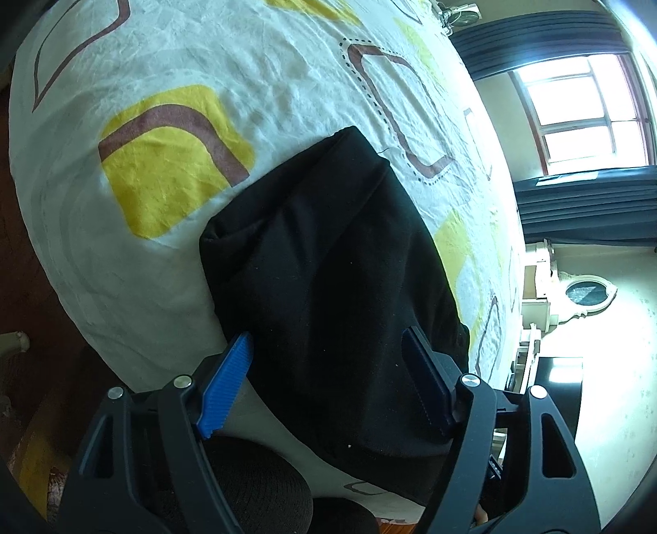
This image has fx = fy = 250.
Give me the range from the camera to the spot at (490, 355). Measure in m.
0.491
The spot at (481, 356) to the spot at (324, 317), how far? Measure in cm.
45.4
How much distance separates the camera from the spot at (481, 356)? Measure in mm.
426
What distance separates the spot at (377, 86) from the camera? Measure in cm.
22.4
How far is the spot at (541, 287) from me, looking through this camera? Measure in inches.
71.5
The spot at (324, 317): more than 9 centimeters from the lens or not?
Yes
